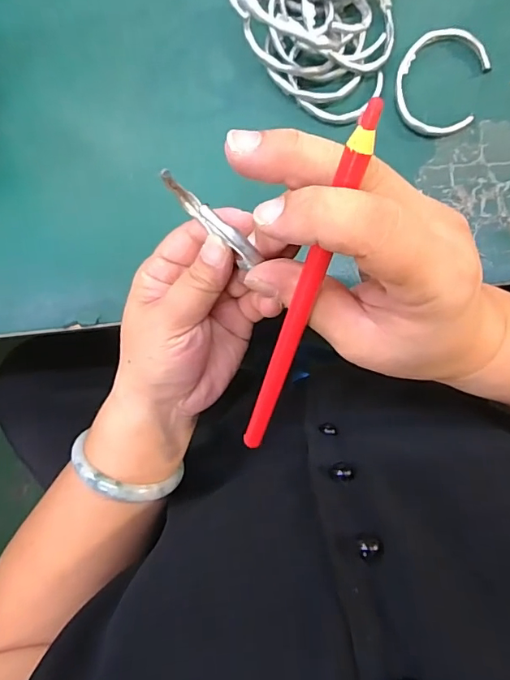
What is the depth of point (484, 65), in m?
0.30
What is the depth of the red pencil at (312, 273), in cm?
18.6
